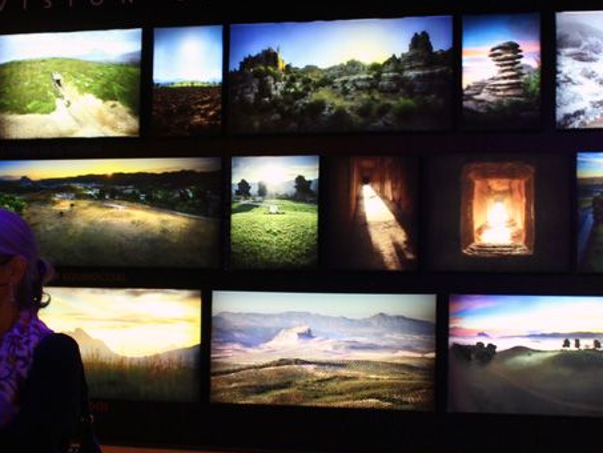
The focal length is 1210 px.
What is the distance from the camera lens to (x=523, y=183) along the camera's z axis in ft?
23.5

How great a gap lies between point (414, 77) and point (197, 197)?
152 cm

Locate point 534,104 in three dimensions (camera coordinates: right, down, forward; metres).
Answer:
(1.35, -0.71, 7.16)

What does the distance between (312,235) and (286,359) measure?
2.55ft

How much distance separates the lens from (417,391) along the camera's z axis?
7.25m

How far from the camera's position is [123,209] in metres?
7.69

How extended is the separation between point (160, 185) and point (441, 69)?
188 cm

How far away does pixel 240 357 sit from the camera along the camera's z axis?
24.5 feet

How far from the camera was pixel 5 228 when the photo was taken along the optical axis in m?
2.55

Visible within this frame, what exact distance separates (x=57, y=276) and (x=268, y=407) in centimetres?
162

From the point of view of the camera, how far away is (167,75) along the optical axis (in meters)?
7.65

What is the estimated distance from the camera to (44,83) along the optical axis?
7852 millimetres

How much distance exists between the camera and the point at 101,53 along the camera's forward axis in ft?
25.6

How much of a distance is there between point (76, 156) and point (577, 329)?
329cm

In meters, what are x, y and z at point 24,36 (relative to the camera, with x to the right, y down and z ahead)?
(-1.83, -1.25, 7.94)

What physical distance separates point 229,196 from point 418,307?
135 centimetres

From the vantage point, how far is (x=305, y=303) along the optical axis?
7.40 meters

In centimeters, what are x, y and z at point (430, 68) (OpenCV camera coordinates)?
(77, -94, 732)
